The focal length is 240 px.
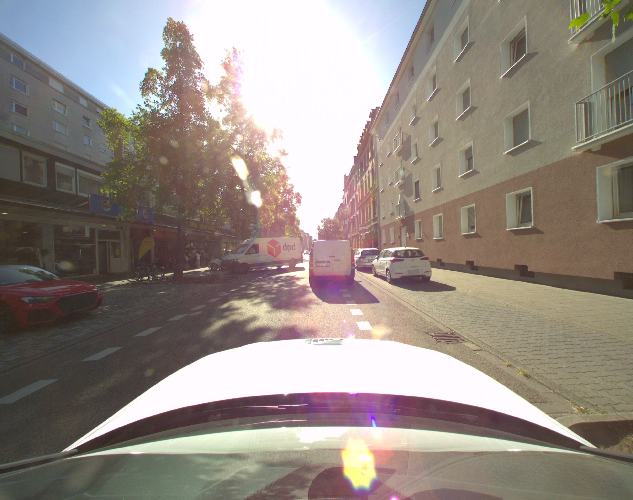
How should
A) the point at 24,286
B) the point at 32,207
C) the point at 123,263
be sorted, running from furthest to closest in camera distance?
the point at 123,263, the point at 32,207, the point at 24,286

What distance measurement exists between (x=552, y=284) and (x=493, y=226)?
2.97 meters

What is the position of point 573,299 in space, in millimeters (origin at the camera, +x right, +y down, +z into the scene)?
(6066, 1206, 5695)

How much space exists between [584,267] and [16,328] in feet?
44.3

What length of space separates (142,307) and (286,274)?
814cm

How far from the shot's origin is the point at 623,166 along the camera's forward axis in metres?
5.73

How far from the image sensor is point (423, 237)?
1610 centimetres

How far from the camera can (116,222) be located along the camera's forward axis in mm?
14358

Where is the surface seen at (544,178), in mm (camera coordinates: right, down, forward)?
(6959, -2153, 7376)

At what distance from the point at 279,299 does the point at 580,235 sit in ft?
28.0

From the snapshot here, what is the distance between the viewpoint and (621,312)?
4.57m

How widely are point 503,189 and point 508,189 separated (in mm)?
306

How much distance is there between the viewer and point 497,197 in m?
9.35

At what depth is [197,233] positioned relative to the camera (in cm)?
2355

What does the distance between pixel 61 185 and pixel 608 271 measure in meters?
23.6

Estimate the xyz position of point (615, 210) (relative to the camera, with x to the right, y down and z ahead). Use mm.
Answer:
(7423, -952, 5968)

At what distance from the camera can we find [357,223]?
44.4 meters

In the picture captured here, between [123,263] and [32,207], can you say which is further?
[123,263]

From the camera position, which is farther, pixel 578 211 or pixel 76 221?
pixel 76 221

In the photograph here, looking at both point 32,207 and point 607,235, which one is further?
point 32,207

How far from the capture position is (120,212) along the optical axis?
14157 millimetres

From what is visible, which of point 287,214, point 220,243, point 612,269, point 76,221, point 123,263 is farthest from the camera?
point 287,214

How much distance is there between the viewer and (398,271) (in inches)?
375
